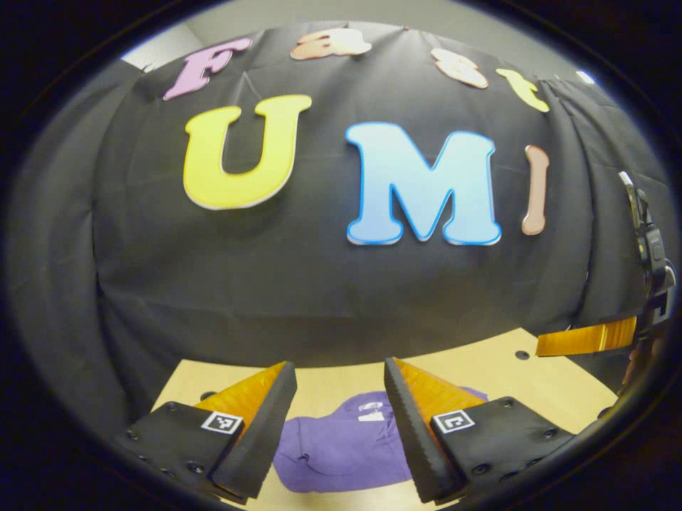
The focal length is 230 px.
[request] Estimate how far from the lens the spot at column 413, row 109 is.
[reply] About 40.6 cm.
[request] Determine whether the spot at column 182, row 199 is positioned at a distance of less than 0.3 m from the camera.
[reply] Nope.
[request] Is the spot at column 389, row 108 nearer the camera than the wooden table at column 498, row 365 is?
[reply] Yep.
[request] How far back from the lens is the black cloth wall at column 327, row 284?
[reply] Somewhere near 51.6 cm.
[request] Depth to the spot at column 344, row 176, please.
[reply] Close to 44.9 cm.
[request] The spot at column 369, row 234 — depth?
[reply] Roughly 47.2 cm.
